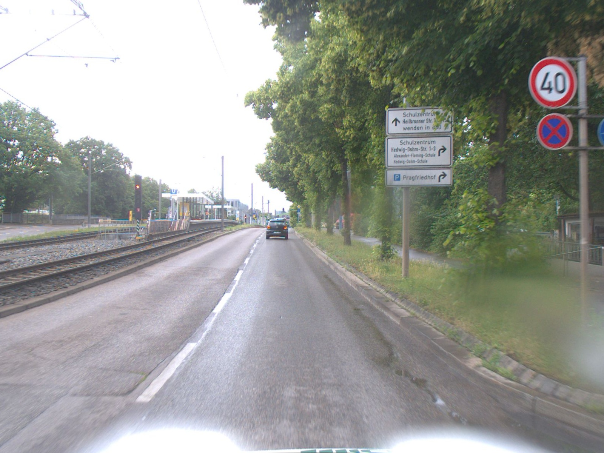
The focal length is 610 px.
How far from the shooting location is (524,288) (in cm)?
970

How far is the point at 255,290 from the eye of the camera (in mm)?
14729

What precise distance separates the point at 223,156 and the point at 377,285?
1933 inches

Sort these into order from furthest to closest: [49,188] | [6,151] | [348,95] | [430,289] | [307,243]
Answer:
1. [49,188]
2. [6,151]
3. [307,243]
4. [348,95]
5. [430,289]

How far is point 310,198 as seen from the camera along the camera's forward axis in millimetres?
64384

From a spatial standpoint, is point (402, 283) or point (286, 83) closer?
point (402, 283)

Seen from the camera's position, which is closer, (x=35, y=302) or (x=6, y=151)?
(x=35, y=302)

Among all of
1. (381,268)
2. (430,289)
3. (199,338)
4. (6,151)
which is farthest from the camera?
(6,151)

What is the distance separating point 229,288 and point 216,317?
4207 mm

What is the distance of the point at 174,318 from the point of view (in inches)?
400

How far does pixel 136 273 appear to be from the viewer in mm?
17616

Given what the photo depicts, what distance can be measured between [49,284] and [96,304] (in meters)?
2.57

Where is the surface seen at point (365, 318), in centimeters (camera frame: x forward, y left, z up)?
(1077, -112, -155)

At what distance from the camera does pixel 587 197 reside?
41.5 metres

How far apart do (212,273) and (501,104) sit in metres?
10.7

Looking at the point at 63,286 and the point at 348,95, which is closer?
the point at 63,286

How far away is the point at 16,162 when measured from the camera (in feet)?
255

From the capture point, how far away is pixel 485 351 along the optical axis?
6935 millimetres

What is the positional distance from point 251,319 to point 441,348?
3720 millimetres

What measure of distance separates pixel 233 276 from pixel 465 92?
9.56 meters

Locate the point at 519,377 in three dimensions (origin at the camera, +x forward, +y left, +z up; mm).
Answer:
(5909, -2123, -1405)

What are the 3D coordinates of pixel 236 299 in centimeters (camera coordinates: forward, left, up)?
(1291, 138, -147)

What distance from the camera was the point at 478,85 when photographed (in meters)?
10.7
